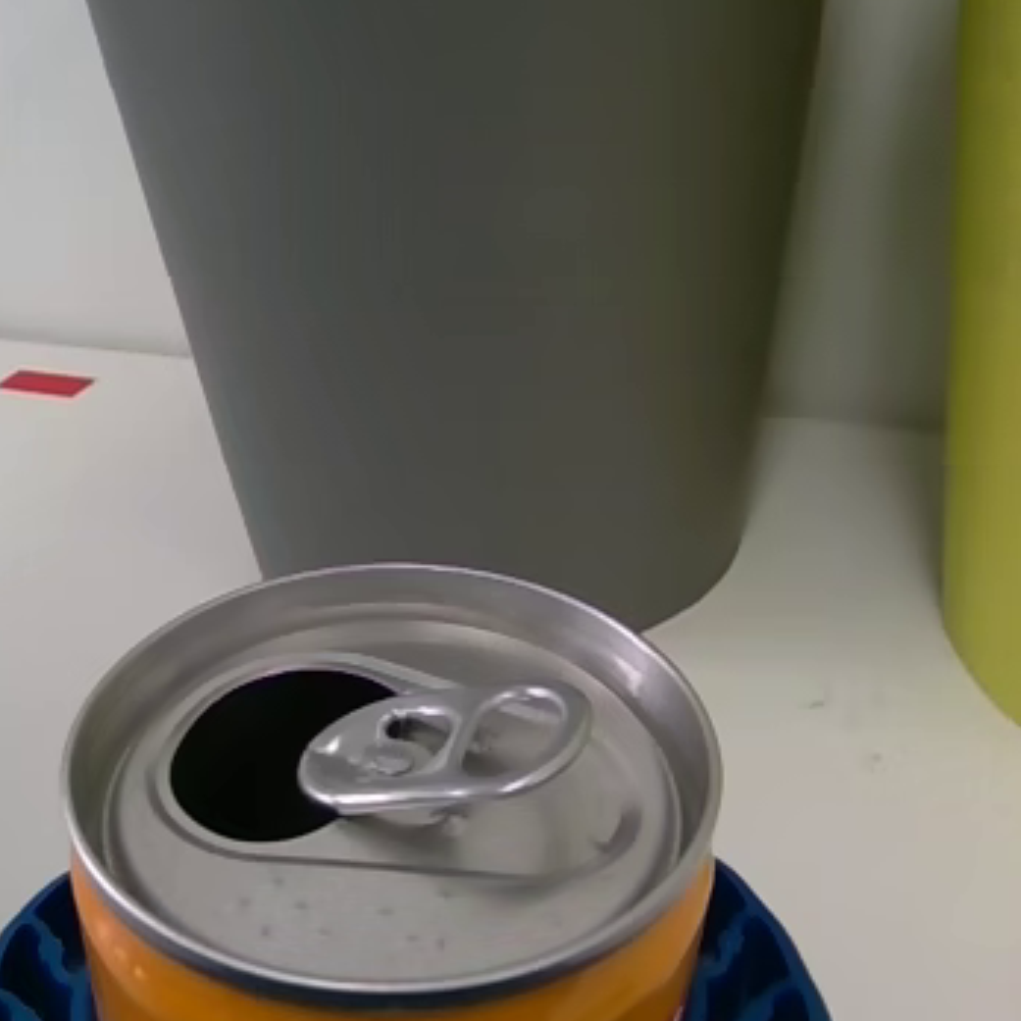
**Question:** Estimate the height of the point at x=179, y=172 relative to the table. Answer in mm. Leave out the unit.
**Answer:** 135

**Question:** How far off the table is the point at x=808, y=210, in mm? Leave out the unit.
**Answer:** 76

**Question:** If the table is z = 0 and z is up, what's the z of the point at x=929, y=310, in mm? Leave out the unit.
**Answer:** 44

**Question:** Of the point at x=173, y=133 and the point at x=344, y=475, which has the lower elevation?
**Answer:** point at x=344, y=475

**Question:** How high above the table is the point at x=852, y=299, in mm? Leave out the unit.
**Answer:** 46

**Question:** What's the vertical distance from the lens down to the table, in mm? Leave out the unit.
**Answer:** 199

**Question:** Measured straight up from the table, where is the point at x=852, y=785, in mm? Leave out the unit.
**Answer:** 0

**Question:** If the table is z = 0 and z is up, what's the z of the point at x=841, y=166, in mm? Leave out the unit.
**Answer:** 92

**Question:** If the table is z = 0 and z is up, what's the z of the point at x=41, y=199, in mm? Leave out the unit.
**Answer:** 71

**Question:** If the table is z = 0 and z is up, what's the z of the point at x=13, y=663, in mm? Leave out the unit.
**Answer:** 0

